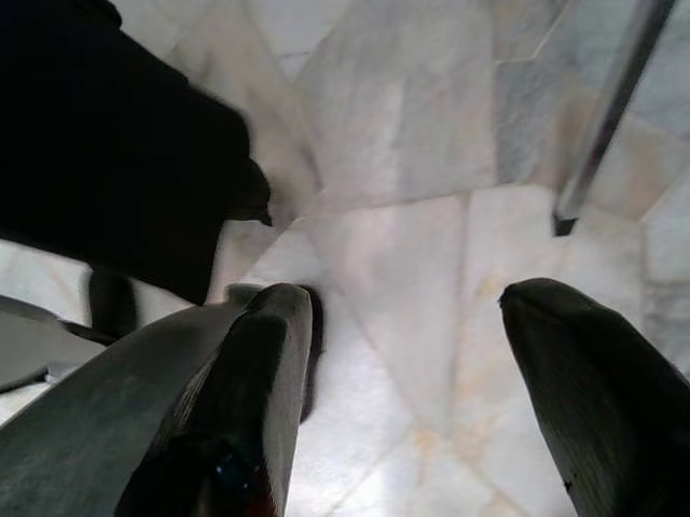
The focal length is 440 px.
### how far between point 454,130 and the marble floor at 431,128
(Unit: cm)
roughly 3.1 centimeters

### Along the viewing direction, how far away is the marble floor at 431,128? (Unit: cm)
roughly 60.2 centimeters

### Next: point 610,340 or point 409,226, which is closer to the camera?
point 610,340

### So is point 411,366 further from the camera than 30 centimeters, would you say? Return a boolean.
true

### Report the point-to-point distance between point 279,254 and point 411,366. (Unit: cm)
roughly 24.1 centimeters

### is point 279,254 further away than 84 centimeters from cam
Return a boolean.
false

